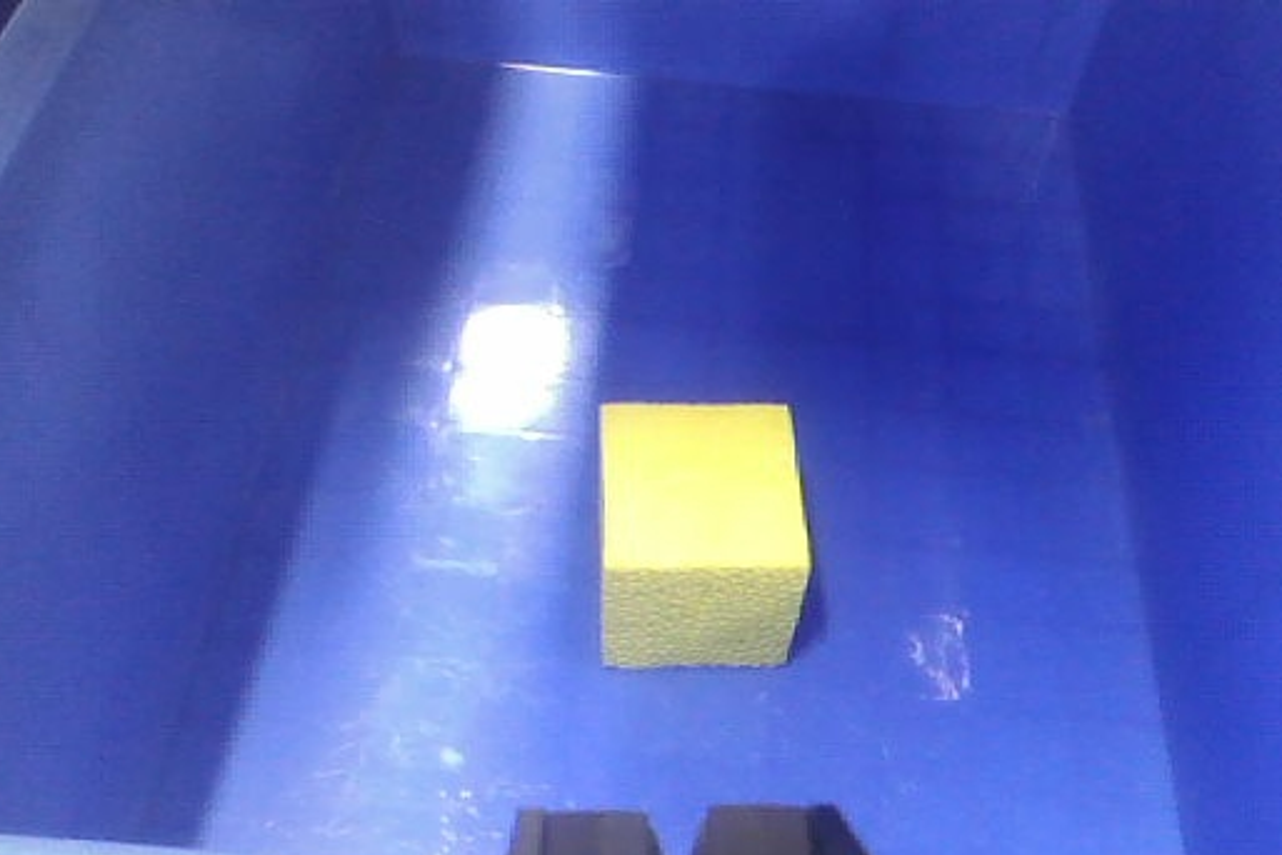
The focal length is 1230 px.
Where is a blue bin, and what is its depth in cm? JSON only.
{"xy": [106, 378], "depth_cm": 31.1}
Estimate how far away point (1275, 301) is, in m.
0.348
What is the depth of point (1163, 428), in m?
0.415
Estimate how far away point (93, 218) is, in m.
0.302
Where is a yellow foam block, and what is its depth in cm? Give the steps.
Location: (700, 536)
Opposite edges: (707, 406), (707, 666)
Size in pixels = 666 - 406 = 260 px
True size ≈ 7.8 cm
Depth = focal length × true size / size in pixels = 1230 × 7.8 / 260 = 36.9 cm
